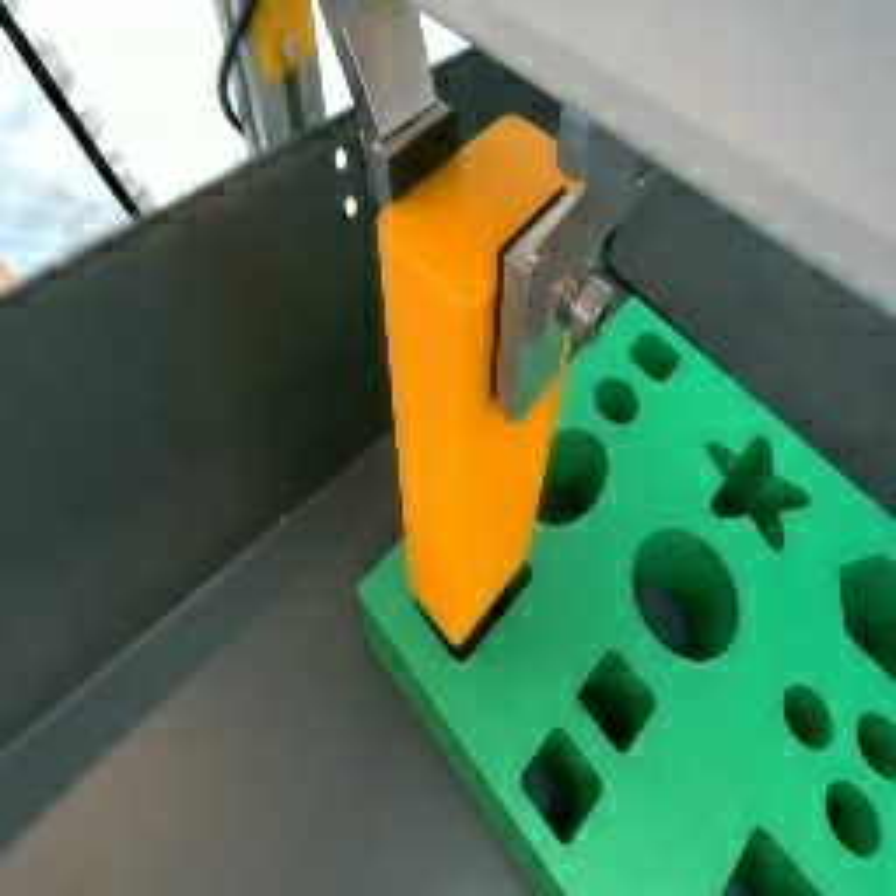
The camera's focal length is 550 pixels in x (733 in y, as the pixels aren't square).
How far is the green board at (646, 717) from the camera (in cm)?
25.5
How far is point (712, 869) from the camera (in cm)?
21.5
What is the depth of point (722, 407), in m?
0.316
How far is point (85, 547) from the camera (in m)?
0.261
